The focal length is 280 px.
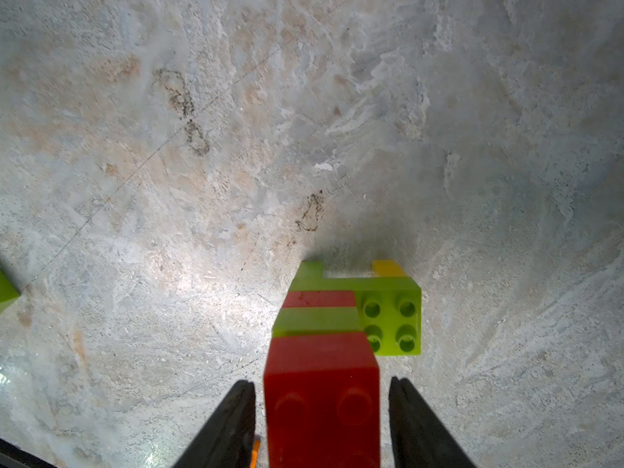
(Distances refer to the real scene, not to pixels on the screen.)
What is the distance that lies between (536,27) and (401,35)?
0.081 meters

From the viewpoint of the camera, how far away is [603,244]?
18.5cm

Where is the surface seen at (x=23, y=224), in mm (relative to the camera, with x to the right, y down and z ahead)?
(-198, -6, 198)

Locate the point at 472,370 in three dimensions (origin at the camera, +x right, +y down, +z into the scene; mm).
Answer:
(113, 89, 200)

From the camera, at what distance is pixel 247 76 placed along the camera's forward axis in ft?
0.582

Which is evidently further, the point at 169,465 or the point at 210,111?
the point at 169,465

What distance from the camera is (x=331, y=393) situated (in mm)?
70

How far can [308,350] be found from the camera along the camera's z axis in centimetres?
8.1

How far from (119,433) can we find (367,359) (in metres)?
0.242

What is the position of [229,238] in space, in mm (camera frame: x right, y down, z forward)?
(-55, 3, 193)

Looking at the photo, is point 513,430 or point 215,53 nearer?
point 215,53

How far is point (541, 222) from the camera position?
18.4 cm

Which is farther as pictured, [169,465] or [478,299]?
[169,465]

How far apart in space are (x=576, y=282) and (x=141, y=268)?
0.973 ft

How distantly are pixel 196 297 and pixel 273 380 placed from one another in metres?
0.147

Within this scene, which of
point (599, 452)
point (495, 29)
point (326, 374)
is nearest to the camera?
point (326, 374)

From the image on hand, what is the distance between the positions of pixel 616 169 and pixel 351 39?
185mm

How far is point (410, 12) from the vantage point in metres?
0.169

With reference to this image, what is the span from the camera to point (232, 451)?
7.9 cm

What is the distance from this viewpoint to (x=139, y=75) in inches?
7.09

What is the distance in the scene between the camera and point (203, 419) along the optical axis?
0.214m

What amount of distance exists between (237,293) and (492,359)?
0.600ft

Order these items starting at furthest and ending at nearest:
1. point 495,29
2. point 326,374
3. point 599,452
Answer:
1. point 599,452
2. point 495,29
3. point 326,374
